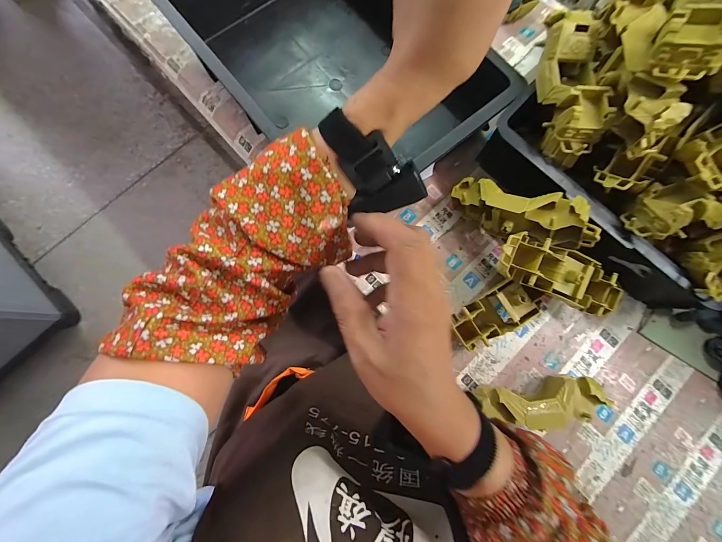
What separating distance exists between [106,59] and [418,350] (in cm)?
183.9

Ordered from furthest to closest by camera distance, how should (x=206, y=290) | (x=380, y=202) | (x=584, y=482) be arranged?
1. (x=584, y=482)
2. (x=380, y=202)
3. (x=206, y=290)

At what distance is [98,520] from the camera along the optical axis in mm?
156

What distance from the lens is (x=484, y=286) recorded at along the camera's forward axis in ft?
1.493

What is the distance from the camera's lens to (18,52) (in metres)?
1.376

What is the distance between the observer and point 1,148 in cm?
126.0

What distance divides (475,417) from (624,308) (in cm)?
36.9

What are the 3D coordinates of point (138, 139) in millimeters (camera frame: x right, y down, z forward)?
(-885, -523, 1263)

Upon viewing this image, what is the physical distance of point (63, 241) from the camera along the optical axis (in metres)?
1.204

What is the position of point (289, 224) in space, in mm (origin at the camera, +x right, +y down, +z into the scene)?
(-49, -32, 219)

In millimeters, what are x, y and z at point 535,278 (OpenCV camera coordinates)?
(199, 9, 362)

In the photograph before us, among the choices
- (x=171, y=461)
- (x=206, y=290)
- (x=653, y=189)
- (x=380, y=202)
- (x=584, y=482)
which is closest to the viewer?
(x=171, y=461)

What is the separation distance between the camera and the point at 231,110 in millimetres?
508

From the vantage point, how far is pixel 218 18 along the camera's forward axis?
0.506 metres

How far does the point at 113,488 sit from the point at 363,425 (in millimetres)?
271

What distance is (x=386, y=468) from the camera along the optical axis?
13.51 inches

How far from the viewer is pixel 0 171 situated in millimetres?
1239

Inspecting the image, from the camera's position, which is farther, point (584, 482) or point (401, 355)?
point (584, 482)

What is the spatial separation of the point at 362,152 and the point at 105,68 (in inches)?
67.95

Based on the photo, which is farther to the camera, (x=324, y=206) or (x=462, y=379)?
(x=462, y=379)

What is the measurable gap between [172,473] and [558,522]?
10.14 inches

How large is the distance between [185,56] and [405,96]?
0.515 m

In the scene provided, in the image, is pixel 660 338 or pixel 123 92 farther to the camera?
pixel 123 92
